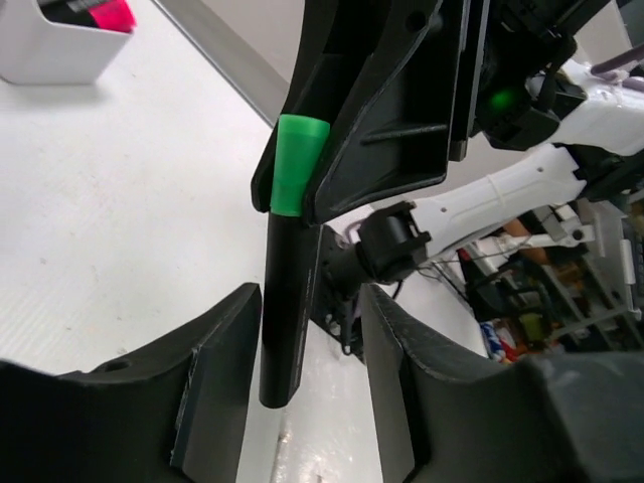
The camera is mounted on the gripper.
Question: The spot at (165, 288) — depth?
[A] 34.0 centimetres [B] 16.8 centimetres [C] 8.3 centimetres [D] 69.0 centimetres
Answer: A

Question: how far away is the spot at (146, 243) from the camera in this shot
[A] 74.1 centimetres [B] 34.7 centimetres
Answer: B

Question: how far away is the spot at (55, 366) from the spot at (146, 243)
[A] 12.9 centimetres [B] 6.7 centimetres
Answer: A

Question: For this image, determine the depth of the spot at (55, 366).
[A] 24.6 centimetres [B] 12.2 centimetres
Answer: A

Question: Of the spot at (619, 267) and the spot at (623, 432), which sits deeper in the scene?
[A] the spot at (619, 267) [B] the spot at (623, 432)
Answer: A

